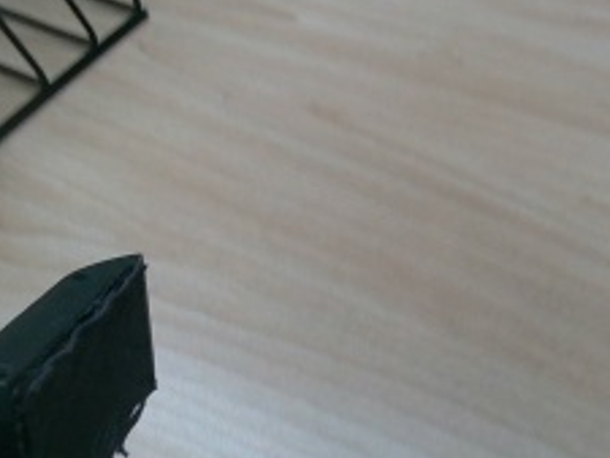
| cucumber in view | No |
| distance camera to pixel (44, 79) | 261 mm |
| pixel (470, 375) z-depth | 179 mm |
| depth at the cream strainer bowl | Cream strainer bowl not visible |
